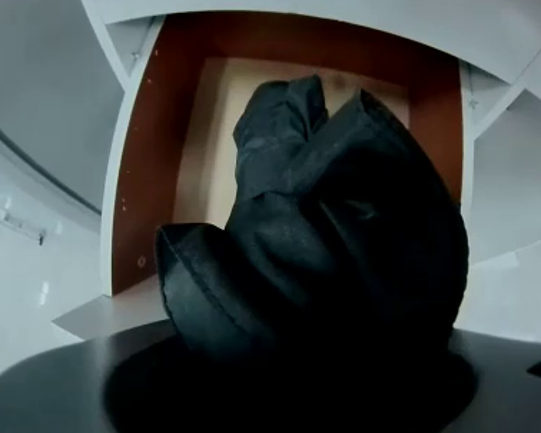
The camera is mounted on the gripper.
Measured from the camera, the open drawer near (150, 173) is 7.6 inches away.
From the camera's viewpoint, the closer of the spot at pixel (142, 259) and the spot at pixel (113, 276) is the spot at pixel (113, 276).
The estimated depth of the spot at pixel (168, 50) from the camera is 6.5 inches.
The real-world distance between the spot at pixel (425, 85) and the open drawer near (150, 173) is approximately 12.2 inches.
